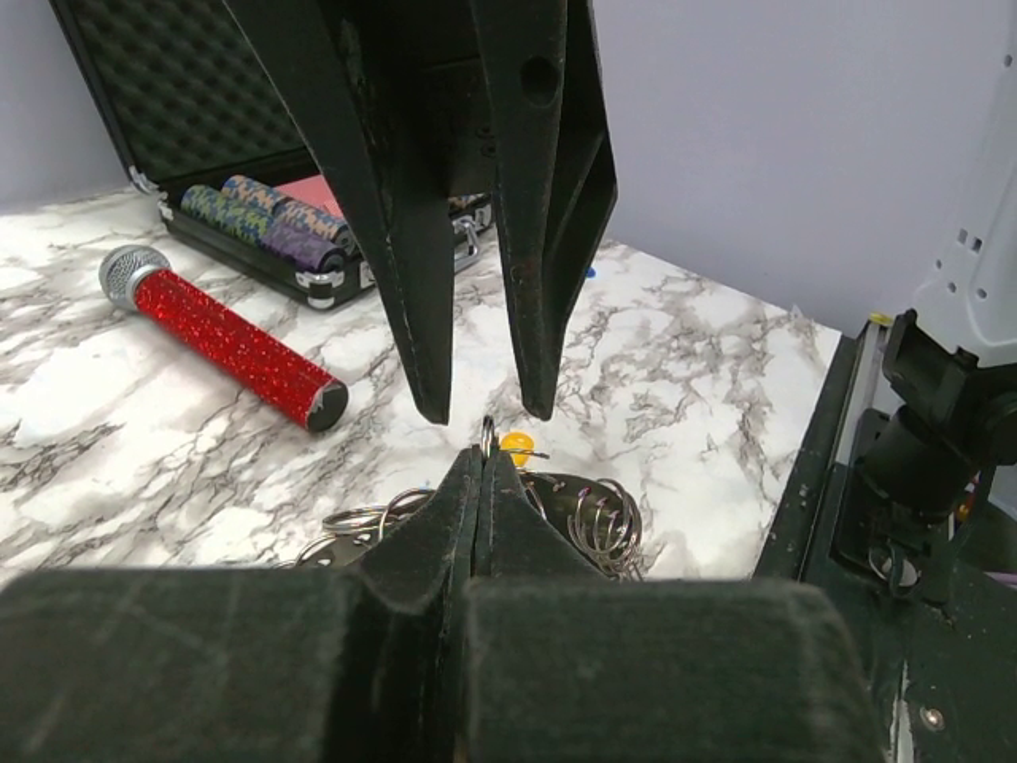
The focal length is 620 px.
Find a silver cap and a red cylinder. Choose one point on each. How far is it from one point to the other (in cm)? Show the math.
Silver cap: at (129, 263), depth ≈ 45.7 cm
Red cylinder: at (256, 358), depth ≈ 41.6 cm
Difference in the image plane ≈ 13.4 cm
Depth difference = 45.7 - 41.6 = 4.1 cm
Total distance = √(difference in the image plane² + depth difference²) = √(13.4² + 4.1²) = 14.0 cm
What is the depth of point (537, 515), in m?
0.103
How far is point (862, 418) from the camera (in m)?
0.535
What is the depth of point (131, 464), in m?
0.369
